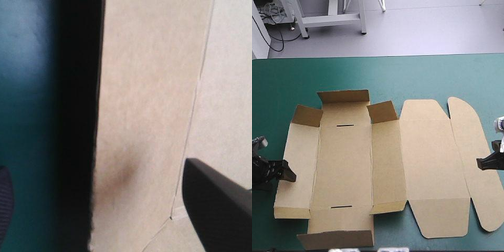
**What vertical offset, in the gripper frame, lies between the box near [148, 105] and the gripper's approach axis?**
0.032 m up

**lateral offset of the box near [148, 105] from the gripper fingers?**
0.025 m right

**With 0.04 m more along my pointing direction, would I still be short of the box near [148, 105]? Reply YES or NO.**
NO

